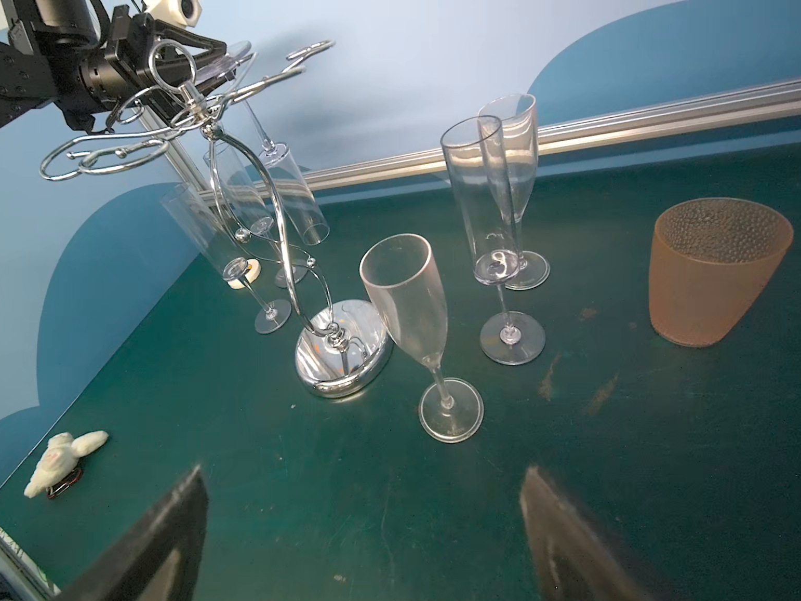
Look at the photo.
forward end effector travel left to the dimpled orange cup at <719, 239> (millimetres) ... 230
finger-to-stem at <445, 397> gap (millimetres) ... 299
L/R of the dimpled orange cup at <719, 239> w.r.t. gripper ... right
